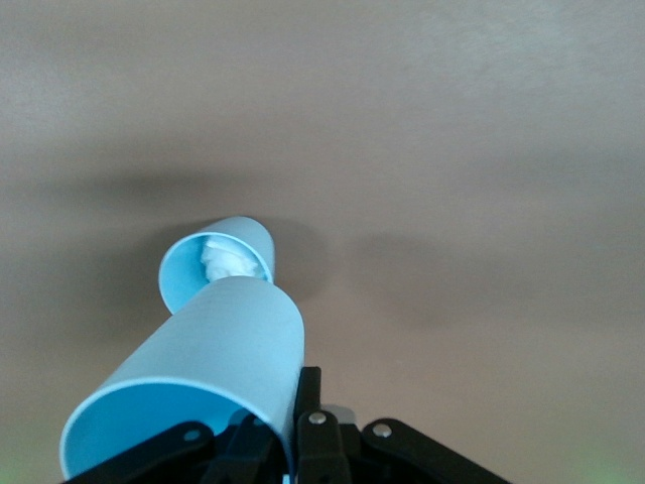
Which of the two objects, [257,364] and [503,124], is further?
[503,124]

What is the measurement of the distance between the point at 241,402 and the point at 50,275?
0.32 metres

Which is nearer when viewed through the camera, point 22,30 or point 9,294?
point 22,30

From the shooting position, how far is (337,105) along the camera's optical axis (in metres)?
0.30

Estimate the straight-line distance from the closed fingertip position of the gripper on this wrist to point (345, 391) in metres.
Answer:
0.23

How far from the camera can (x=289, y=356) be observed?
0.15 meters

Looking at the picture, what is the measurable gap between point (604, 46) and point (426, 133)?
0.14 m

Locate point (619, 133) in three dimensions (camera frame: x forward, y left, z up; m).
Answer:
(0.302, -0.230, 0.086)

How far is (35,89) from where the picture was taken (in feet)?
0.96

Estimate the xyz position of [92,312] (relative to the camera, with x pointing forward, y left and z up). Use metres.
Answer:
(0.352, 0.212, -0.062)

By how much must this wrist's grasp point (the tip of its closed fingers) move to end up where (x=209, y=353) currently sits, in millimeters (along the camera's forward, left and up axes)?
(-44, 25, 26)

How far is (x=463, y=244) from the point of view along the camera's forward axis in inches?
13.08

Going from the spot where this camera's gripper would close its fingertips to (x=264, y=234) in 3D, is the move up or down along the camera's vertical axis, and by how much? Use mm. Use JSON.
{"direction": "up", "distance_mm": 67}

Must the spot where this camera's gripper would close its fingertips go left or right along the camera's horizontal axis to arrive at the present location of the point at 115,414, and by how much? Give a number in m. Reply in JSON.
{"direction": "left", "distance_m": 0.066}

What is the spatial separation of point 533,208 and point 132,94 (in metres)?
0.33

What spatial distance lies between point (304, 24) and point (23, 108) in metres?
0.22

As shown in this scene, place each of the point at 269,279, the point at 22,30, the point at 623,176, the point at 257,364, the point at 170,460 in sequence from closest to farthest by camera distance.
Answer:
the point at 170,460
the point at 257,364
the point at 269,279
the point at 22,30
the point at 623,176

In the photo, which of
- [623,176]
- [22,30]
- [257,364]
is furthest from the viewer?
[623,176]

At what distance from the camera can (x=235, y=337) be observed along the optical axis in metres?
0.13

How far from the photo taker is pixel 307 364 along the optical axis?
0.37m

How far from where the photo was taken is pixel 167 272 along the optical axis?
273 mm

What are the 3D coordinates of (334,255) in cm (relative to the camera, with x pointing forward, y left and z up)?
(33.7, -0.8, -1.0)

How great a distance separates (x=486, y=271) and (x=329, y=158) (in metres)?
0.17

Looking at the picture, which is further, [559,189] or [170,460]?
[559,189]

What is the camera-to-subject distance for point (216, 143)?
0.31 meters

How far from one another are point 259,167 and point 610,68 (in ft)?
0.90

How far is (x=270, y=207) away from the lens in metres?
0.32
